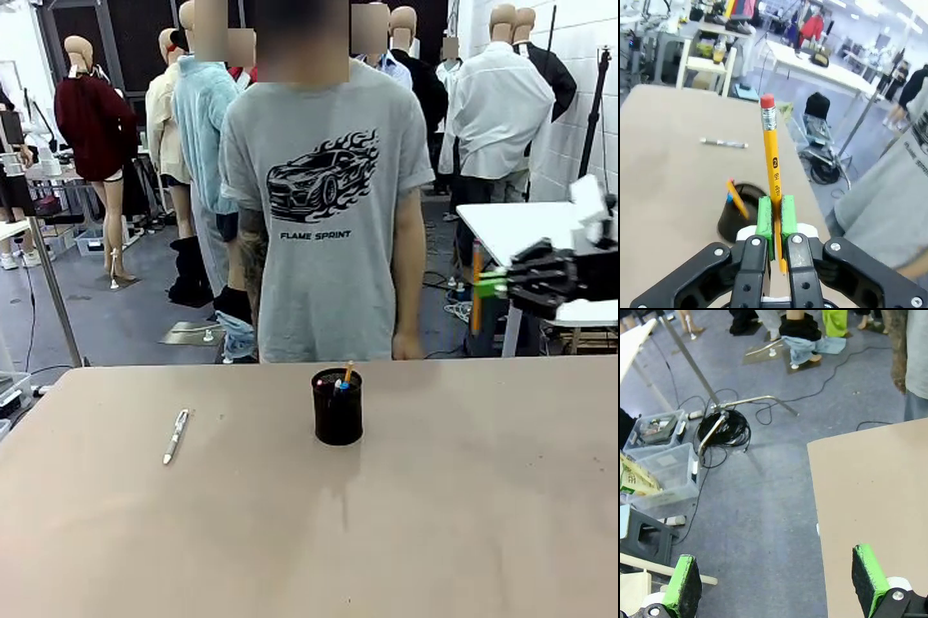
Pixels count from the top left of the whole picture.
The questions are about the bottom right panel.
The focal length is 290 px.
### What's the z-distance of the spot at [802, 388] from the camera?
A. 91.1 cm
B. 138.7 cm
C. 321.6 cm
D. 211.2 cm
D.

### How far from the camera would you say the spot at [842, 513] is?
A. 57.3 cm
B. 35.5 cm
A.

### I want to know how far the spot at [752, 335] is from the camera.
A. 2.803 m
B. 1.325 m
A.

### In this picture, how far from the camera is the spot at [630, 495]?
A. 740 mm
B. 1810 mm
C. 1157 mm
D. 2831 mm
B.

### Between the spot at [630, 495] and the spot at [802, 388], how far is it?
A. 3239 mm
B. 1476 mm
B.

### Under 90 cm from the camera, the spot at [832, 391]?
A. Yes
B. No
B.

